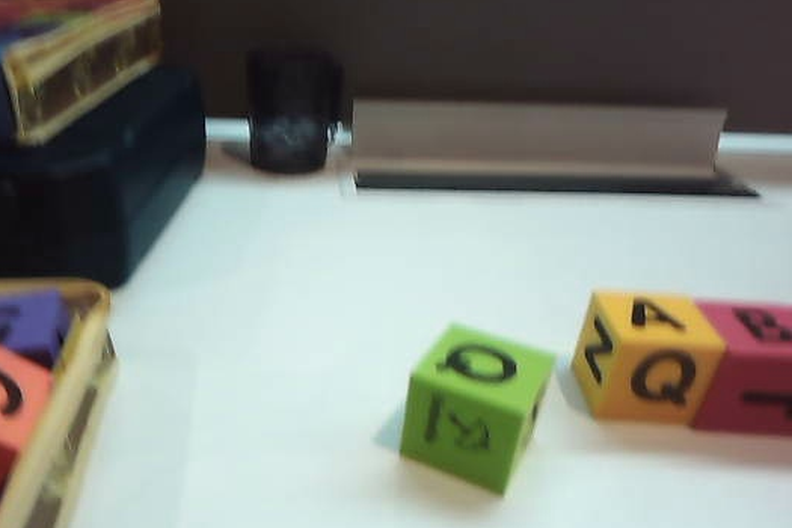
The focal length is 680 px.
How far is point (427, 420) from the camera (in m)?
0.305
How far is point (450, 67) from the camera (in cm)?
67.2
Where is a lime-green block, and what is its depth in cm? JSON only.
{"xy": [475, 405], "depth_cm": 28.8}
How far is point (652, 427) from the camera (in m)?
0.351
